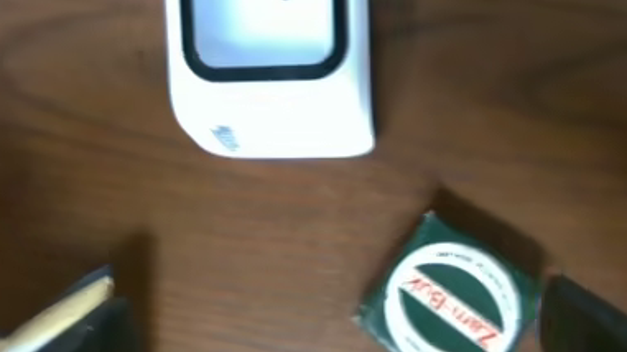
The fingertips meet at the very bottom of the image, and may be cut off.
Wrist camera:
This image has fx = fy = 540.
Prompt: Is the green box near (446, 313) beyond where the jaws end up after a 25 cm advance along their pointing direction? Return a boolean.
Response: False

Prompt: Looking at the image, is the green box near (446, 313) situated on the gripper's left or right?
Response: Right

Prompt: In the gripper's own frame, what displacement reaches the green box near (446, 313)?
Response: 5.4 cm to the right, then 9.3 cm down, then 10.6 cm forward

